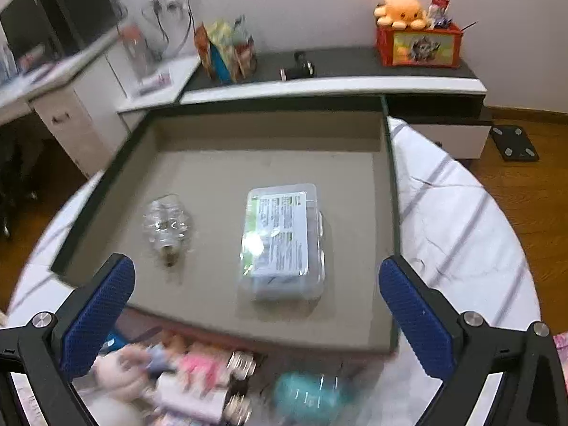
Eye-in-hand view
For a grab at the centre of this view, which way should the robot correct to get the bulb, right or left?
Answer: left
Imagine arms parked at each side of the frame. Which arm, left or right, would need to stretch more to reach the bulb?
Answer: right
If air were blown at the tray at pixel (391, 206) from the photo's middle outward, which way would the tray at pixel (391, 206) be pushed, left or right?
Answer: right
